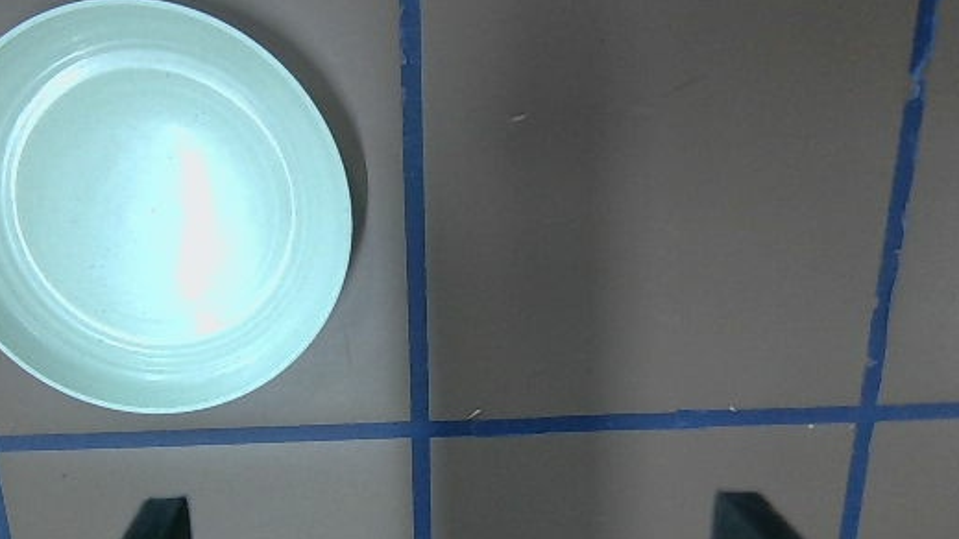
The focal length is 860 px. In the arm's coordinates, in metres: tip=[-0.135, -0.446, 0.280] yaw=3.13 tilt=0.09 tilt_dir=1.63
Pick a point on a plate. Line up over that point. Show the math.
Plate: pixel (141, 213)
Spot straight below the gripper: (419, 212)
Gap right in the picture ≈ -0.138 m
Gap up in the picture ≈ 0.003 m
Picture right, in the arm's axes = (cos(yaw), sin(yaw)) = (cos(3.13), sin(3.13)) = (-1.000, 0.012)
Picture up, in the arm's axes = (-sin(yaw), cos(yaw)) = (-0.012, -1.000)
Move = gap right * picture right + gap up * picture up = -0.138 * (-1.000, 0.012) + 0.003 * (-0.012, -1.000) = (0.138, -0.005) m
New position = tip + move = (-0.135, -0.446) + (0.138, -0.005) = (0.003, -0.451) m
Distance to move = sqrt(0.138^2 + (-0.005)^2) = 0.138 m
Already lined up (within 0.02 m)? 0.138 >= 0.02, so no
